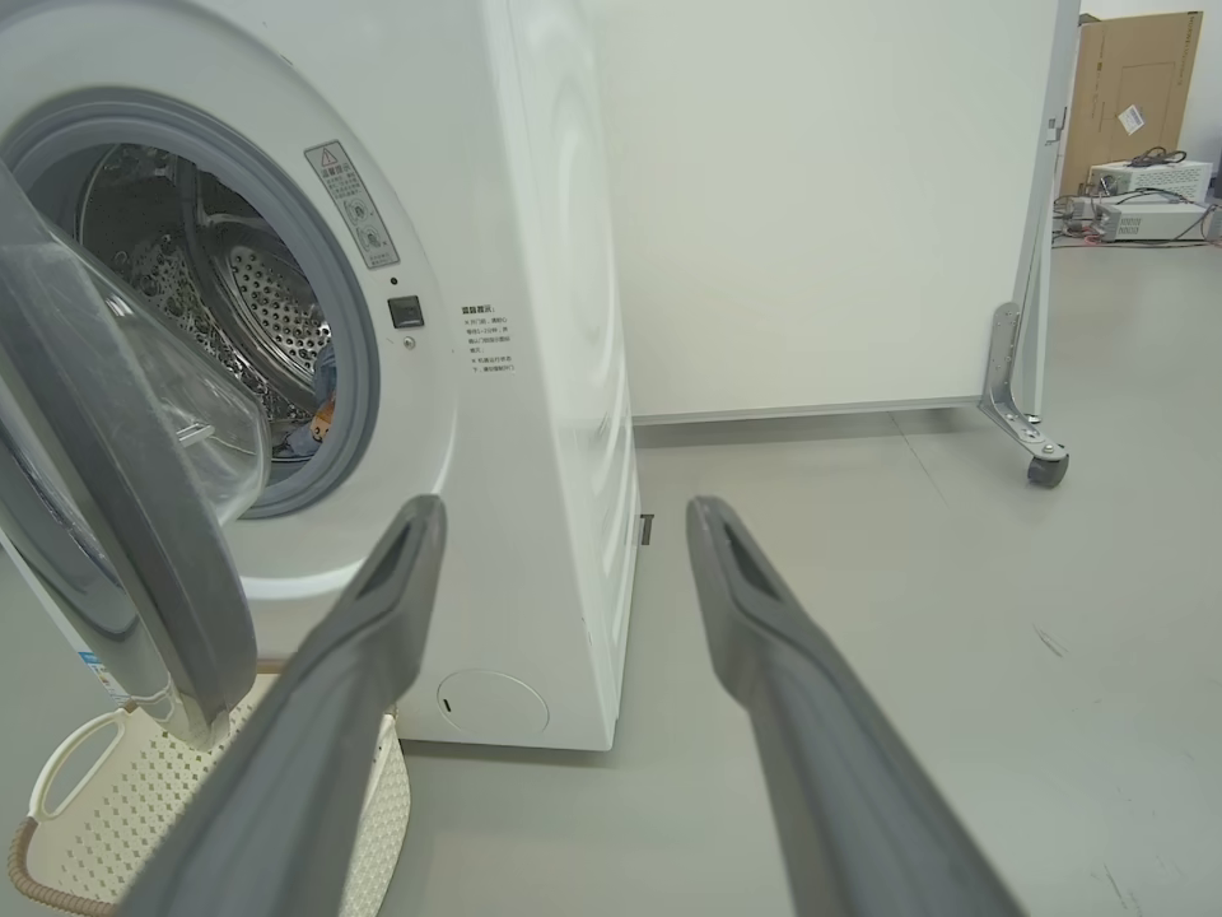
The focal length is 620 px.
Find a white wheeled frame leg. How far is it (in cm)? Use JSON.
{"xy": [1048, 456], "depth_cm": 87.4}
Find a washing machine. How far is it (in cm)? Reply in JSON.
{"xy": [302, 167], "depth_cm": 39.2}
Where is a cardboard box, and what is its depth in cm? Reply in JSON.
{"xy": [1133, 74], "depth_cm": 202.9}
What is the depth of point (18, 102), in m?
0.40
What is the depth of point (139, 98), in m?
0.38
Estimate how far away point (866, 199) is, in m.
0.87
